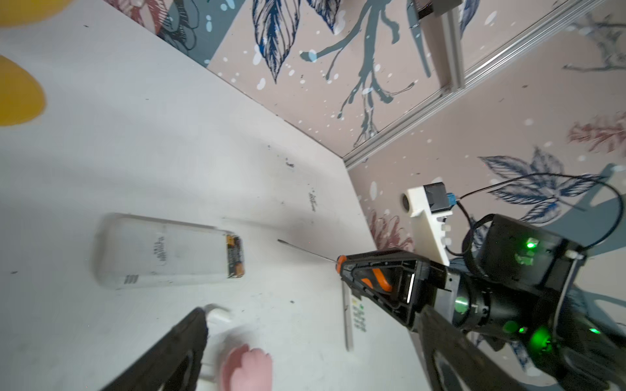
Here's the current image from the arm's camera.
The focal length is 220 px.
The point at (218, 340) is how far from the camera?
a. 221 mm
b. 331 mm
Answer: a.
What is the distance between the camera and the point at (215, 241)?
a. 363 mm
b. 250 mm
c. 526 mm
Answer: b.
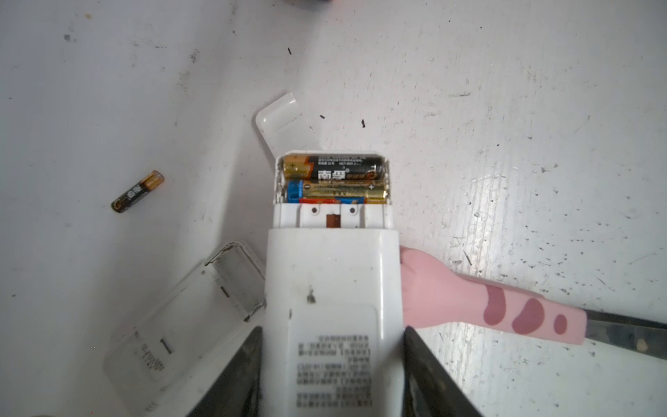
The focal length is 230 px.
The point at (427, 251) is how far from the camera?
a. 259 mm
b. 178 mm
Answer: b.
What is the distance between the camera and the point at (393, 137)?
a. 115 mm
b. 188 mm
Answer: b.
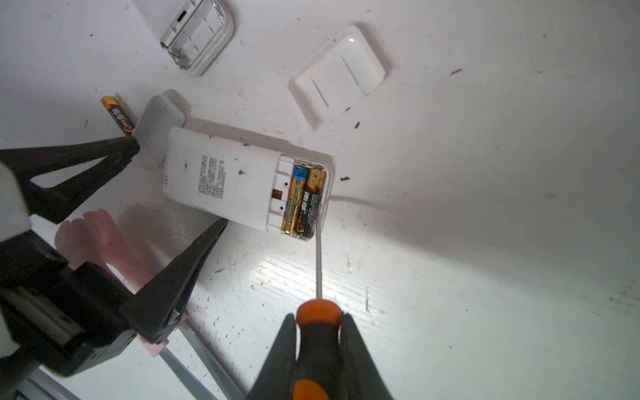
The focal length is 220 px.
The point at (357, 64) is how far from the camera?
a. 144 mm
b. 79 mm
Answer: a.
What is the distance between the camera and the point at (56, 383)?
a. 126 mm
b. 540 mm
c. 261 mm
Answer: c.
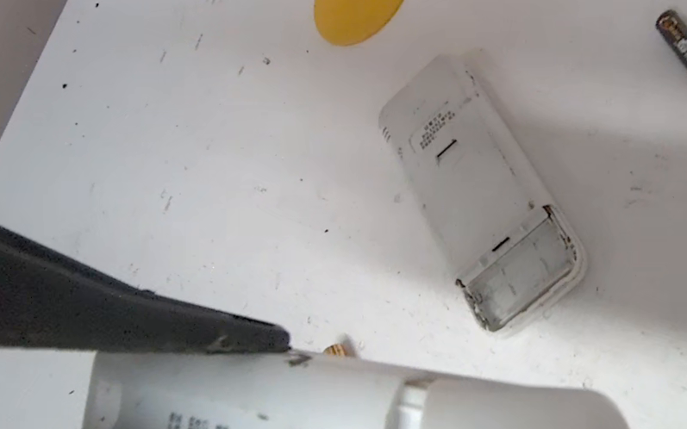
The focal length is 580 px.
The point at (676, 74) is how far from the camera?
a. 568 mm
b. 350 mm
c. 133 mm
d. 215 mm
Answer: d.
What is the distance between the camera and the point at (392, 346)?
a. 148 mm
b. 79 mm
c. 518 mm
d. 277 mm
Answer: d.
